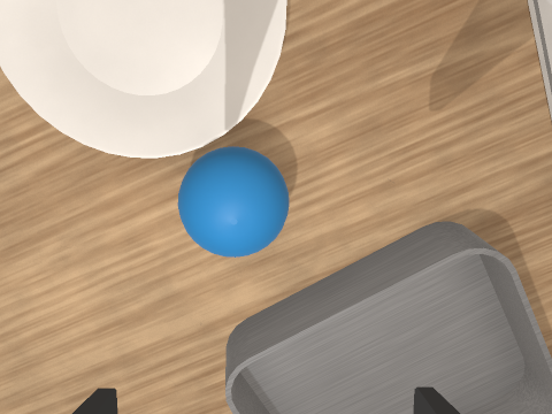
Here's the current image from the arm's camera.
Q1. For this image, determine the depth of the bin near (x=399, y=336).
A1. about 38.3 cm

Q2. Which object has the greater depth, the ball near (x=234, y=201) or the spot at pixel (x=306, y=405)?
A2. the spot at pixel (x=306, y=405)

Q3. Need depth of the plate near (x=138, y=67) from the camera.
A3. about 29.3 cm

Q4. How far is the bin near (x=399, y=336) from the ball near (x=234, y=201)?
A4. about 21.3 cm

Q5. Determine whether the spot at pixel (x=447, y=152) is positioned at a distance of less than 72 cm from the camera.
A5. yes

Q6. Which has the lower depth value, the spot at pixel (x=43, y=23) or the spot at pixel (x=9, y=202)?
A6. the spot at pixel (x=43, y=23)

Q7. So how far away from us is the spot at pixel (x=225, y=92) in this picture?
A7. about 29.5 cm

